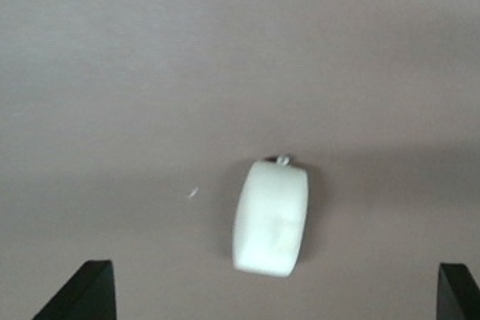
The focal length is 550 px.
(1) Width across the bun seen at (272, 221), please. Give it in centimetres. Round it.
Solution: 4 cm.
